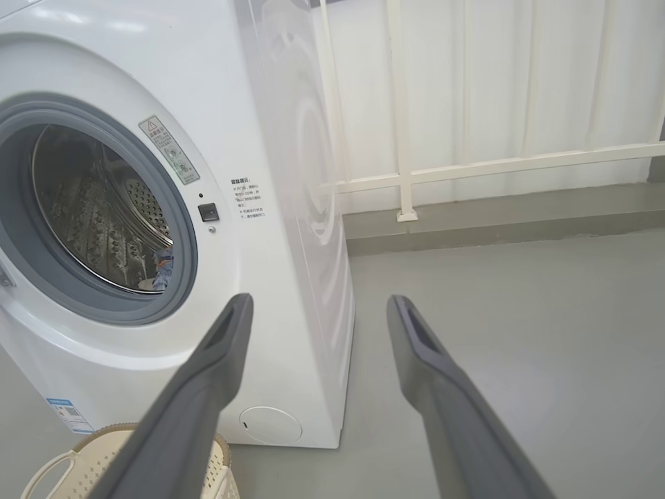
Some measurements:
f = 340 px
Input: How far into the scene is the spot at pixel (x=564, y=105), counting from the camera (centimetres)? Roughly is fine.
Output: 120 centimetres
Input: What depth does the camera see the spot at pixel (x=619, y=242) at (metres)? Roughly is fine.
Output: 1.09 metres
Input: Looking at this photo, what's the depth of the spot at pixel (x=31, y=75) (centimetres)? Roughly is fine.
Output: 37 centimetres
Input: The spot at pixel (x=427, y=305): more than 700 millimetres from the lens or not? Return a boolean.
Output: True
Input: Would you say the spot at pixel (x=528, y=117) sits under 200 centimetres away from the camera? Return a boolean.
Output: True
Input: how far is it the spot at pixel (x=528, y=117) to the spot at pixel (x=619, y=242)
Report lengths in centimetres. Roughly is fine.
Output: 49 centimetres
